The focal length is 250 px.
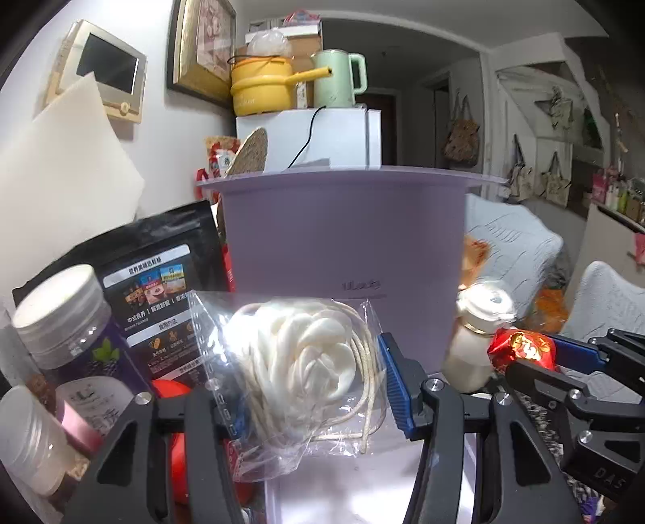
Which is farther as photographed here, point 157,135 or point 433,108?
point 433,108

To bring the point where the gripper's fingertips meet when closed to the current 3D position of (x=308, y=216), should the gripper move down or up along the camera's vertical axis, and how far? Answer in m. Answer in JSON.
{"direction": "up", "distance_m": 0.079}

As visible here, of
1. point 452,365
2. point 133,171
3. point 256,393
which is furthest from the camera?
point 133,171

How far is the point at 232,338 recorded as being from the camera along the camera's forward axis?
0.305ft

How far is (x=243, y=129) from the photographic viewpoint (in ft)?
2.36

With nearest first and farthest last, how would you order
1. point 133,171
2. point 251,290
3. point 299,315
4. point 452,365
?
point 299,315 < point 251,290 < point 452,365 < point 133,171

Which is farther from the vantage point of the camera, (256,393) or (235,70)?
(235,70)

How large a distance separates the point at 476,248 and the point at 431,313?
3.26 inches

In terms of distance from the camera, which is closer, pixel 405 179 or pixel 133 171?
pixel 405 179

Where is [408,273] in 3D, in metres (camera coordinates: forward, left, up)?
(0.216, -0.079, 0.000)

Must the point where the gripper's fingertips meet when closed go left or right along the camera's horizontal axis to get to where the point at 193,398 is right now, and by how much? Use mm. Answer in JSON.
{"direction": "left", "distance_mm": 42}

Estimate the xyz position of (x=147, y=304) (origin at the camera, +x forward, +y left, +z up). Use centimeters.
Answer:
(17.1, 14.7, -2.7)

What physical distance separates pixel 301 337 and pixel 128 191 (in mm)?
389

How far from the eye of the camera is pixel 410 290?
223 mm

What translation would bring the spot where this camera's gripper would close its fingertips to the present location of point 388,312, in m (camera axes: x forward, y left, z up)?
(0.097, -0.064, -0.003)

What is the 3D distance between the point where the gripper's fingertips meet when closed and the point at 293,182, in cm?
10.9

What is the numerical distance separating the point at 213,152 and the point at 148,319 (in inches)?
20.54

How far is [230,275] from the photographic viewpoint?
8.70 inches

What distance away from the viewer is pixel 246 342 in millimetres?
91

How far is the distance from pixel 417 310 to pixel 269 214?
0.17 meters

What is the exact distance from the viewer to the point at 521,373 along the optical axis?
0.09m

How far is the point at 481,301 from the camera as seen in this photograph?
9.65 inches

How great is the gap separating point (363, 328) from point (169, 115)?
62.9 centimetres

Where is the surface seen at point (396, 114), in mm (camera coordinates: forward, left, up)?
(2988, -1117, 2340)

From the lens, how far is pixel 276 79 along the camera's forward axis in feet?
2.00

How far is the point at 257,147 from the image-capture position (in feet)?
1.45

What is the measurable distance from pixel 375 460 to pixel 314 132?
872mm
